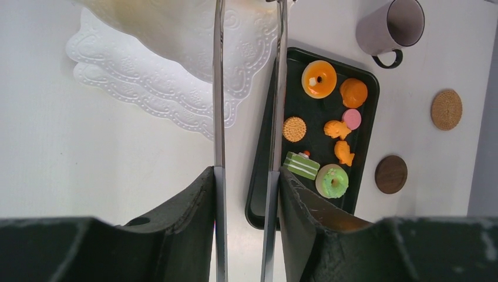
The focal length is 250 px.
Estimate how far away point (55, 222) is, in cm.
3.5
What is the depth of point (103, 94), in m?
0.401
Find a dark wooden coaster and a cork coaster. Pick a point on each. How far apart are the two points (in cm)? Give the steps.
Dark wooden coaster: at (391, 171), depth ≈ 57.1 cm
Cork coaster: at (447, 110), depth ≈ 60.7 cm
Difference in the image plane ≈ 21.4 cm
Depth difference = 60.7 - 57.1 = 3.6 cm
Distance = √(difference in the image plane² + depth difference²) = √(21.4² + 3.6²) = 21.7 cm
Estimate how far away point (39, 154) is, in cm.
38.2
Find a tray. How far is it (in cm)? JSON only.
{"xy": [320, 111], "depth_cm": 51.2}
